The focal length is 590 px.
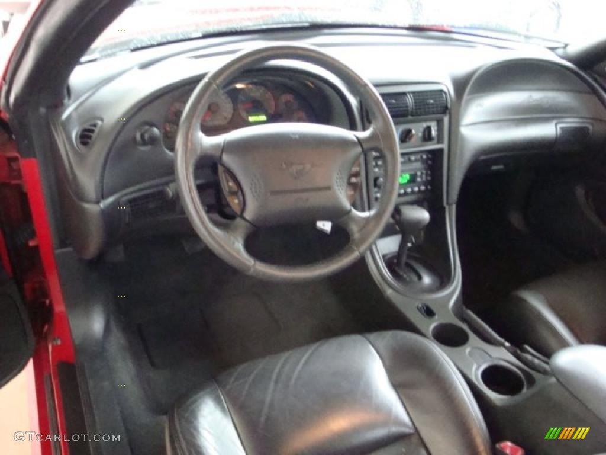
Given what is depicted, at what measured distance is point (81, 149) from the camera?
48.5 inches

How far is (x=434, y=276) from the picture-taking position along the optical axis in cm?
178

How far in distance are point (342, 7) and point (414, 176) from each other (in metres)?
0.57

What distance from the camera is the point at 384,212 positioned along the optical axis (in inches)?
47.5

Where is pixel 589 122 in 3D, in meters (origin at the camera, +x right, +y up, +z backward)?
(1.02, 0.37, -2.08)

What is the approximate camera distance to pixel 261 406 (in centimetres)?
111

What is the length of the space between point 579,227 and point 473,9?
909mm

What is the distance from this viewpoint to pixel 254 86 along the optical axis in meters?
1.44

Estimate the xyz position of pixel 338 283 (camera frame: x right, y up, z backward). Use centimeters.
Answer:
(12, -18, -192)

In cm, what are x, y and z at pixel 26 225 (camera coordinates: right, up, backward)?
(-74, 1, -158)

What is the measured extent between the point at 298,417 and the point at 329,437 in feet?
0.22

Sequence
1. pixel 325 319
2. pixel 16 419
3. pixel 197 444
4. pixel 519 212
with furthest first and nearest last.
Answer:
1. pixel 519 212
2. pixel 325 319
3. pixel 16 419
4. pixel 197 444

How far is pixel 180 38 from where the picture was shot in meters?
1.51

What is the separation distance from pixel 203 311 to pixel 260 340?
0.71 feet

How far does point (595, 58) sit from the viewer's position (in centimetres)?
204

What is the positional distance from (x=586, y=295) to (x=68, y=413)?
1.42 metres

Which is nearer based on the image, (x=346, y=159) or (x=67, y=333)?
(x=346, y=159)

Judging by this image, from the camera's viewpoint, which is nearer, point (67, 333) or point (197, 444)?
point (197, 444)

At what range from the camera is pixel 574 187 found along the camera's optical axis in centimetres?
226

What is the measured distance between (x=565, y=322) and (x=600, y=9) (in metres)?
1.18

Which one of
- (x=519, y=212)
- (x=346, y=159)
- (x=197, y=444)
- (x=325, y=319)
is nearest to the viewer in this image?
(x=197, y=444)

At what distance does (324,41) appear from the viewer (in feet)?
5.63

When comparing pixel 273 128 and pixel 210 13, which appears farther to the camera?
pixel 210 13
